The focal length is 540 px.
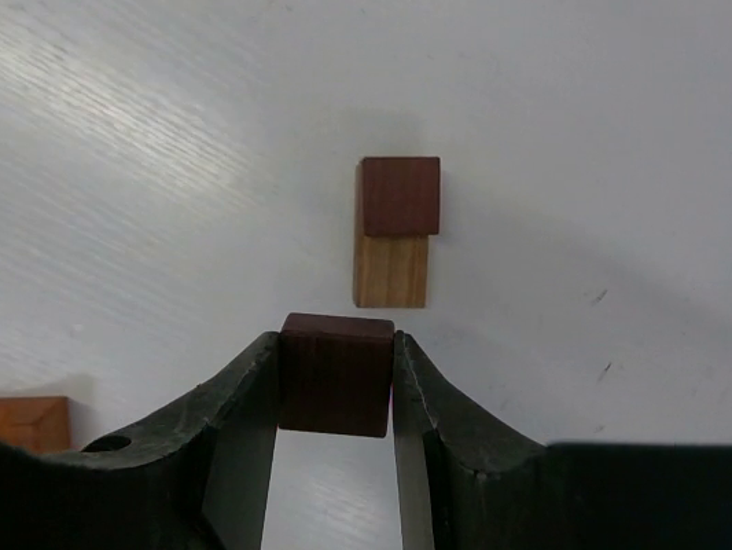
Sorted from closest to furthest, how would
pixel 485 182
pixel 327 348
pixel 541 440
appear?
pixel 327 348
pixel 485 182
pixel 541 440

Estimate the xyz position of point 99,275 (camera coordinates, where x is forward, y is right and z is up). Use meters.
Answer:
(0.223, -0.112, 0.000)

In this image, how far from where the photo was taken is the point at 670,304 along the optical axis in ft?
0.854

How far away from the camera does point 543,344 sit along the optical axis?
25.4cm

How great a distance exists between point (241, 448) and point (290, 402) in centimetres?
4.9

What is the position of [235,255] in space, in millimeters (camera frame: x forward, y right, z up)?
(230, -56, 9)

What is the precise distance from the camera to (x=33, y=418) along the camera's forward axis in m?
0.209

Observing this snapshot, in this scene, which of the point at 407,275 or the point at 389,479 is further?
the point at 389,479

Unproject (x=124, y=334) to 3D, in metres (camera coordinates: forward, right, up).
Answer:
(0.228, -0.104, -0.026)

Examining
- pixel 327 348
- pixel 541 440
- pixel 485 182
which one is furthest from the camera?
pixel 541 440

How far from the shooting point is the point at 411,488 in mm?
92

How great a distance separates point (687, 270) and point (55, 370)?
29.2cm

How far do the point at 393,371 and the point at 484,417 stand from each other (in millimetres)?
46

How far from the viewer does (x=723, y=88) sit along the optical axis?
0.249 meters

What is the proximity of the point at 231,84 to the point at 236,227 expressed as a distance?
0.059 metres

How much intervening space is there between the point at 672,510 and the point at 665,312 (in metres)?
0.262

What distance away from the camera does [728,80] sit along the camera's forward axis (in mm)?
249

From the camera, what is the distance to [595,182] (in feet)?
0.810

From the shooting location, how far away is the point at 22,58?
8.20 inches

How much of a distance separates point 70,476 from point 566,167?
0.241 meters

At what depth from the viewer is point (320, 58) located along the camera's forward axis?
223mm

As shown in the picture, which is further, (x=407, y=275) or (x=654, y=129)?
(x=654, y=129)
